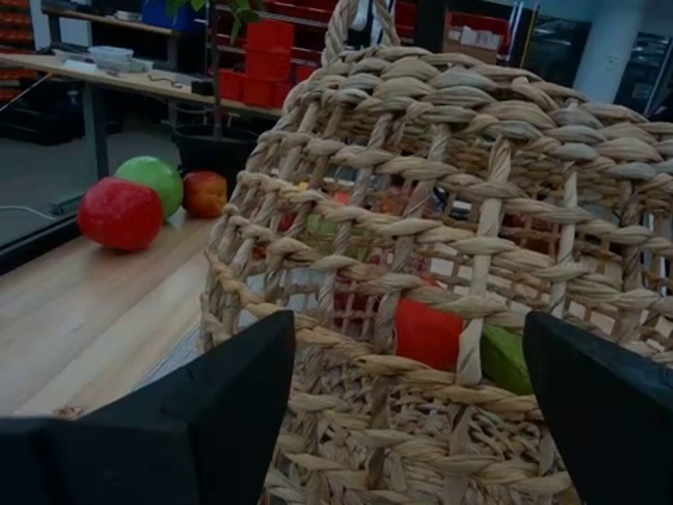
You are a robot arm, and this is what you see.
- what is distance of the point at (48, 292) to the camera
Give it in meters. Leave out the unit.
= 0.434
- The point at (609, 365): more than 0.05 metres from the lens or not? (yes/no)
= yes
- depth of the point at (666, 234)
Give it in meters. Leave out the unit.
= 0.153
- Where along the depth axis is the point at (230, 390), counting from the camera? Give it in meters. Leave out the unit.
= 0.071
